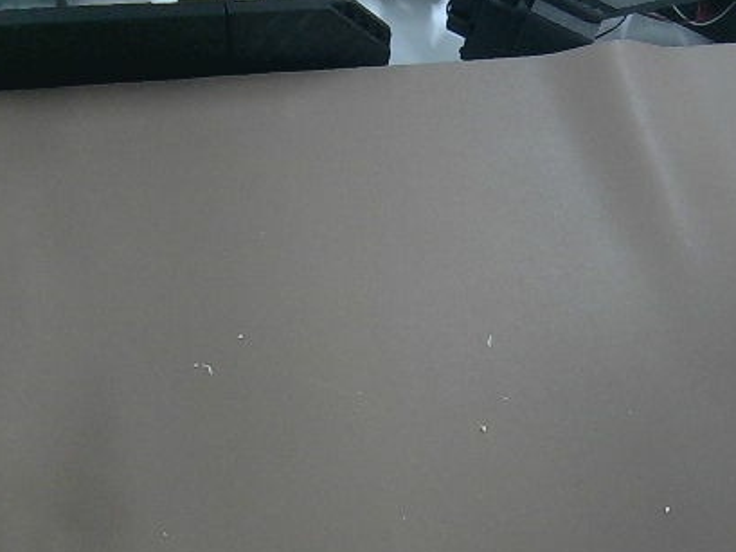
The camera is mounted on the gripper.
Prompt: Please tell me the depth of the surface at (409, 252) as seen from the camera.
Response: It's 518 millimetres away.

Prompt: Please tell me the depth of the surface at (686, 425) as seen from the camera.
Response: It's 492 millimetres away.

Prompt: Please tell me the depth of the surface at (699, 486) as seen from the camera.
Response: It's 477 millimetres away.

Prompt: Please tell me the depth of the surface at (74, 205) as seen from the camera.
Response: It's 504 millimetres away.

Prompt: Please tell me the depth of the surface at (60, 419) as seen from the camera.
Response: It's 452 millimetres away.

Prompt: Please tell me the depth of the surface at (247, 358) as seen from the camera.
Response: It's 477 millimetres away.

